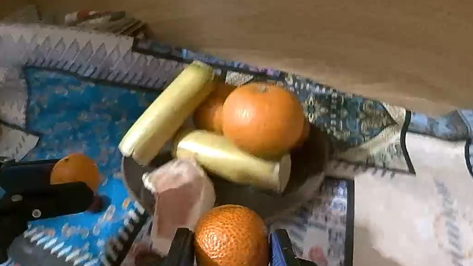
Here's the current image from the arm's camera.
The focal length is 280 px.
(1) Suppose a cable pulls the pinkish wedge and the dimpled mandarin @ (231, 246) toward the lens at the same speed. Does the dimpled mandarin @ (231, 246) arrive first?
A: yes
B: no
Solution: A: yes
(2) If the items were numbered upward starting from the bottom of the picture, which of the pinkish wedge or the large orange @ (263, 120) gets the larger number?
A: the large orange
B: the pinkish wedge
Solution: A: the large orange
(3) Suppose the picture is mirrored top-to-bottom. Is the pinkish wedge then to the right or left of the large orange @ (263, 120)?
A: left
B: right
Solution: A: left
